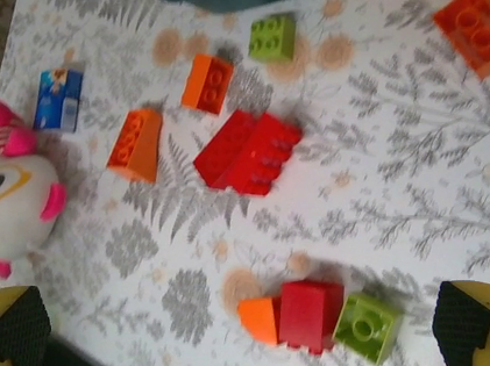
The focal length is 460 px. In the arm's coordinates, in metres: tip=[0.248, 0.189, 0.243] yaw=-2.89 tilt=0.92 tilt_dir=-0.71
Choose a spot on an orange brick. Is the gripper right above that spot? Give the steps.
Orange brick: at (133, 158)
Going straight down, the gripper lands at: (469, 269)
Offset right in the image ≈ -0.264 m
Offset up in the image ≈ 0.100 m
Image right, in the arm's axes = (cos(yaw), sin(yaw)) = (cos(-2.89), sin(-2.89)) = (-0.969, -0.249)
Image up, in the arm's axes = (-sin(yaw), cos(yaw)) = (0.249, -0.969)
Move = offset right × image right + offset up × image up = -0.264 × (-0.969, -0.249) + 0.100 × (0.249, -0.969) = (0.281, -0.031) m
New position = tip + move = (0.248, 0.189) + (0.281, -0.031) = (0.529, 0.158) m
Length of the move = √(0.281² + (-0.031)²) = 0.283 m
Lined up (within 0.02 m)? 0.283 ≥ 0.02, so no
